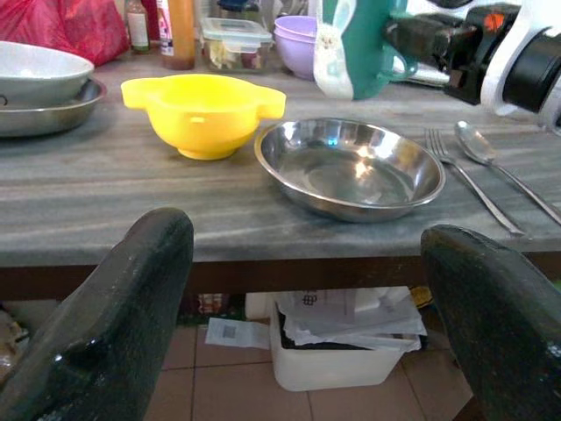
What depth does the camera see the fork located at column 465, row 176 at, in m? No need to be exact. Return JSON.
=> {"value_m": 0.36}
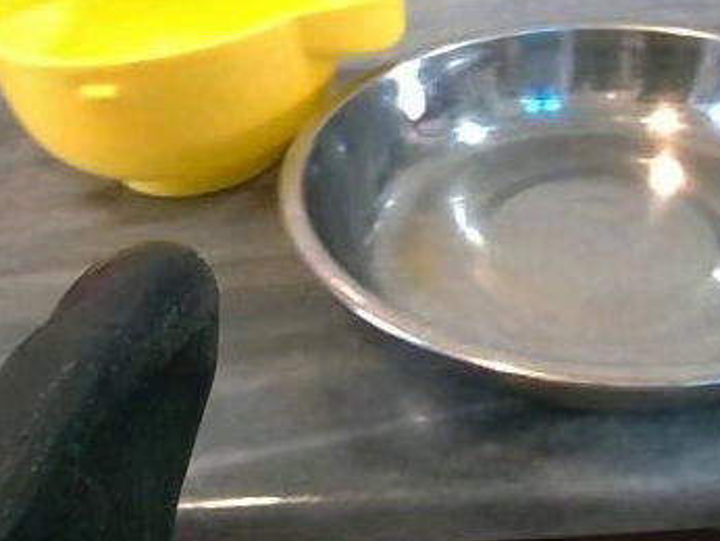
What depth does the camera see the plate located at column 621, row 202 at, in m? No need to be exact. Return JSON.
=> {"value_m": 0.24}
